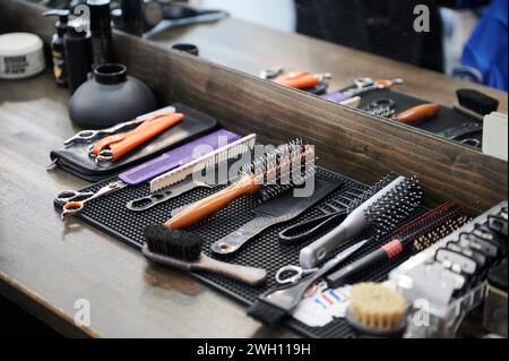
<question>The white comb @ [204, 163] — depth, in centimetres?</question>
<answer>approximately 152.2 centimetres</answer>
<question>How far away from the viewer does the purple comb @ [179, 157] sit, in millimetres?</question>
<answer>approximately 1553 millimetres</answer>
